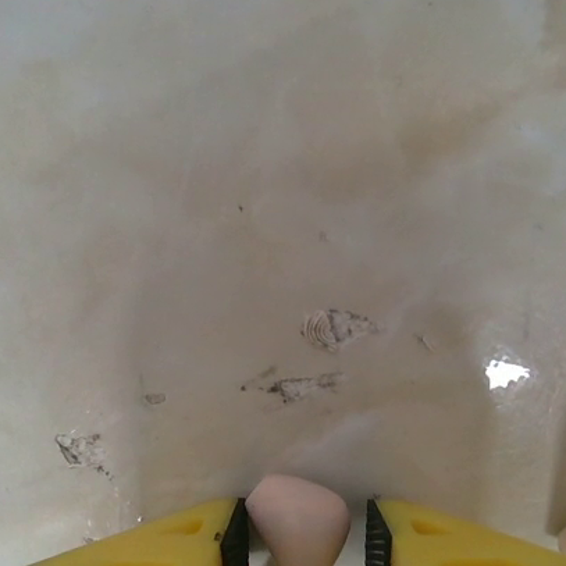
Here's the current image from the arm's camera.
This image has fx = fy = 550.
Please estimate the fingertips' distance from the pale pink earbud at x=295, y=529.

1.0 cm

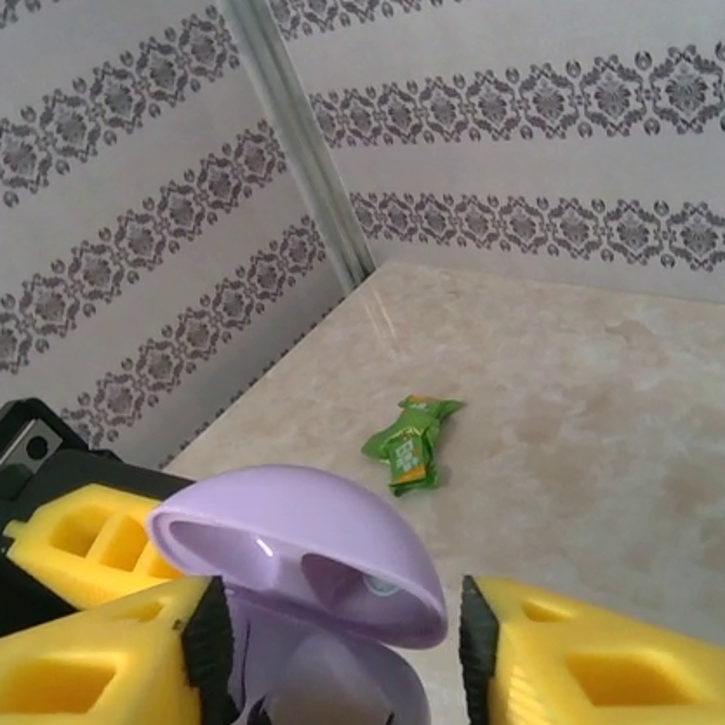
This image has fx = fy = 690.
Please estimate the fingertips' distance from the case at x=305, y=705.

2.4 cm

